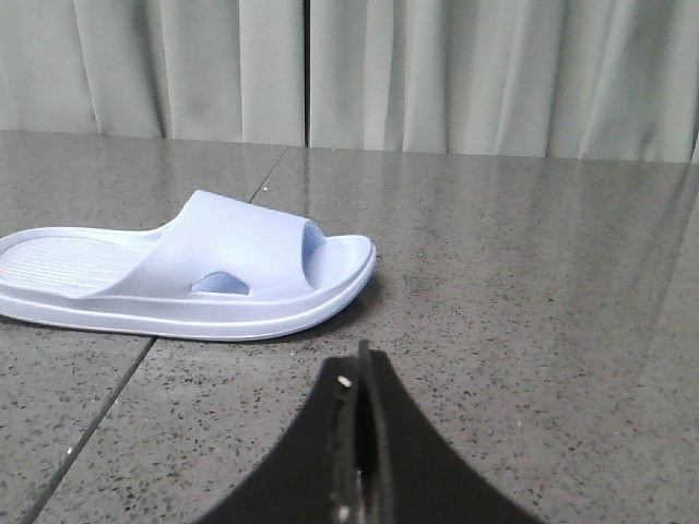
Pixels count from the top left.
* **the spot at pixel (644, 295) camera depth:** 0.367 m.
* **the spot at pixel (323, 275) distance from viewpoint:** 0.326 m.
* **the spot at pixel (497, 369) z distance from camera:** 0.282 m.
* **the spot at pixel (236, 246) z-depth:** 0.305 m.
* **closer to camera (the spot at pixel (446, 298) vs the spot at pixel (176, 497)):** The spot at pixel (176, 497).
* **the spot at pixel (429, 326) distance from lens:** 0.318 m.
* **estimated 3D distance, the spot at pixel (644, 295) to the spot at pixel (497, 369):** 0.153 m.
